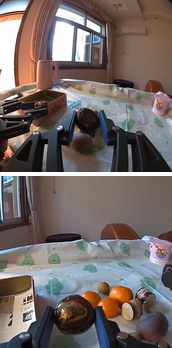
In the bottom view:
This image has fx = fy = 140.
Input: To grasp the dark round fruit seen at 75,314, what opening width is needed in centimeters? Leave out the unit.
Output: 3.5
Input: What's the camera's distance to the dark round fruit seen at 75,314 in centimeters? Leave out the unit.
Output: 10.4
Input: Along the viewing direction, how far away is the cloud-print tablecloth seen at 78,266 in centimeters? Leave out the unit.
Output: 44.3
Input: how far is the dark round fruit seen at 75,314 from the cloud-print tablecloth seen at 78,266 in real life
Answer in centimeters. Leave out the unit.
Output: 34.5
